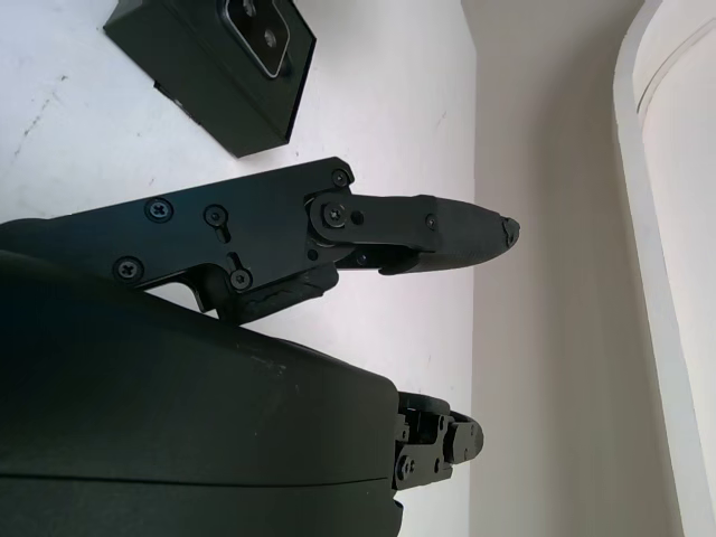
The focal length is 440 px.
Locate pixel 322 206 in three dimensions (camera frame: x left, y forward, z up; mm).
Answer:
(9, 88, 13)

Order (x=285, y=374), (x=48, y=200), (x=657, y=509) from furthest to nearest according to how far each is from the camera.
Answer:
(x=657, y=509) > (x=48, y=200) > (x=285, y=374)

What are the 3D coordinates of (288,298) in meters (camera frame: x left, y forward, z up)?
(0.016, 0.089, -0.006)

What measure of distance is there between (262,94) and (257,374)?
0.612 feet

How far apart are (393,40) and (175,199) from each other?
1.622ft

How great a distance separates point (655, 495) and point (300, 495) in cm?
58.8

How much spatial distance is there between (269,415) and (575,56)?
94.5 centimetres

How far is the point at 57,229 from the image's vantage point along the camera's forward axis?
2.49 inches

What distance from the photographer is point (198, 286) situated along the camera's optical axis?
0.085 metres

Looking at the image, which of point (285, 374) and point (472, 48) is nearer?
point (285, 374)

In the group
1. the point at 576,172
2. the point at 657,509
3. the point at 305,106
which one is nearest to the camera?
the point at 305,106

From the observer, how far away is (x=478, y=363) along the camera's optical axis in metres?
0.661

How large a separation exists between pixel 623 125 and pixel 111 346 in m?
0.703

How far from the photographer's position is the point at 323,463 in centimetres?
7.7

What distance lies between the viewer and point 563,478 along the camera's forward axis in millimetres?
551

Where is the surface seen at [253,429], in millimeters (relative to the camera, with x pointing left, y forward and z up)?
(17, 66, -24)

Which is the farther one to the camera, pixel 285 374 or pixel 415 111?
pixel 415 111

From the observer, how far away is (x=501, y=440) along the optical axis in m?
0.603

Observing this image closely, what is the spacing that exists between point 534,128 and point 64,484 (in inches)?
33.79

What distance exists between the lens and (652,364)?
48.8 cm

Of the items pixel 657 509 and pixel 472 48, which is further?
pixel 472 48

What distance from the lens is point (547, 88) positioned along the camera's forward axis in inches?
31.82

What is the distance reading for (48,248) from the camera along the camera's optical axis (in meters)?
0.062
